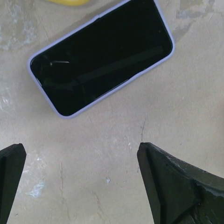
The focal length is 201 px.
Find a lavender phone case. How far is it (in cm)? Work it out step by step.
Position in the image: (101, 58)
Endpoints: (42, 92), (163, 17)
Span in pixels = √((163 - 42)² + (92 - 17)²) = 142 px
Real span ≈ 15.0 cm
Depth = focal length × real span / span in pixels = 201 × 15.0 / 142 = 21.2 cm
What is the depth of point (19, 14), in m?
0.196
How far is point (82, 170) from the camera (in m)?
0.244
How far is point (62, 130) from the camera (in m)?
0.229
